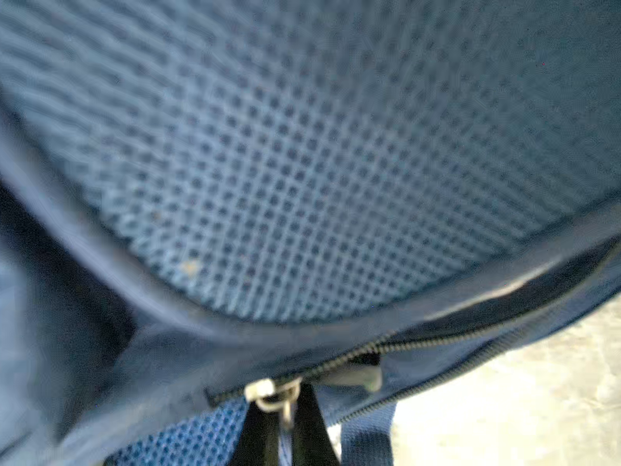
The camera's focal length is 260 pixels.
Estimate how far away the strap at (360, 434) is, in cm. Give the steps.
True span: about 2.4 cm
Opposite edges: (341, 434), (389, 434)
Span in the image = 389 - 341 = 48 px
Depth = focal length * true span / span in the image = 260 * 2.4 / 48 = 13.0 cm
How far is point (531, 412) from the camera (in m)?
0.126
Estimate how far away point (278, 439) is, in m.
0.075
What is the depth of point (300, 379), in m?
0.082
